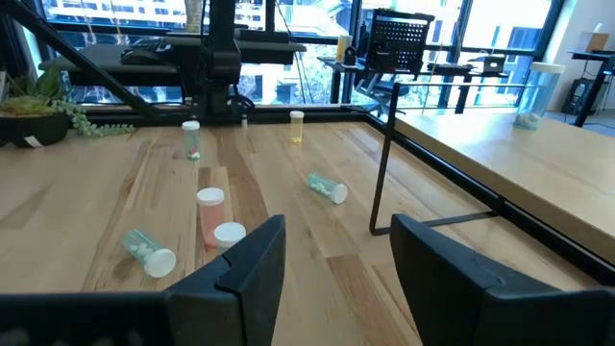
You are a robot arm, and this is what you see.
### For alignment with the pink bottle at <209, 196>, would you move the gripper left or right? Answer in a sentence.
Relative to the gripper, the pink bottle at <209, 196> is on the left.

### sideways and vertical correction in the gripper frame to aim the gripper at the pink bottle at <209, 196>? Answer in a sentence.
To center the pink bottle at <209, 196> on the tool axis, the gripper moves 11.5 centimeters to the left and 7.5 centimeters down.

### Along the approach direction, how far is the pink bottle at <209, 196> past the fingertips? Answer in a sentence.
The along-axis distance from the fingertips to the pink bottle at <209, 196> works out to 18.7 centimeters.

